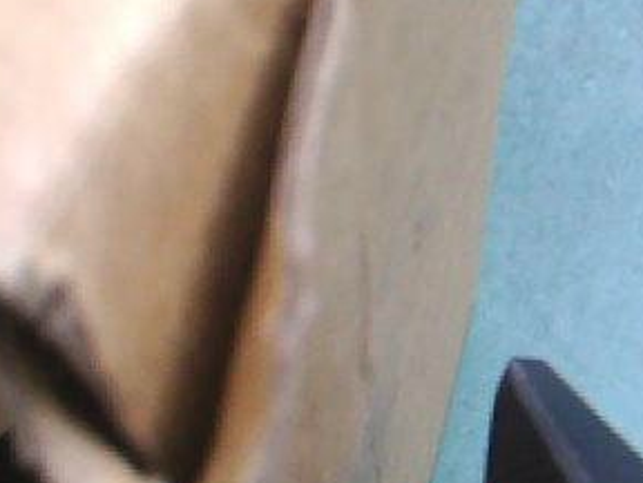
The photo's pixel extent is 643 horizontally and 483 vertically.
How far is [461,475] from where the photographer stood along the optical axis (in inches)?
9.22

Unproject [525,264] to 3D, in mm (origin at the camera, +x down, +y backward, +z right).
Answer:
(5, -249, 46)

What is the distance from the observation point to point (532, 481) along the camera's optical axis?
10.4 cm

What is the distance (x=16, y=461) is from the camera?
0.314 feet

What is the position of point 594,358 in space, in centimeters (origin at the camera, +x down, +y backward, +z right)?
(2.5, -24.1, 5.8)

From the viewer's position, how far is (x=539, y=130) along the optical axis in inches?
10.23

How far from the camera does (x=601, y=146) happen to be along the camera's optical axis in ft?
0.845

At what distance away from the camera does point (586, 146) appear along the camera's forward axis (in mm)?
258

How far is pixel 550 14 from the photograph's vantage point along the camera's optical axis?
0.270 meters

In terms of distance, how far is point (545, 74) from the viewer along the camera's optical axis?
265 mm

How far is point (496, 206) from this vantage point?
25.3 centimetres
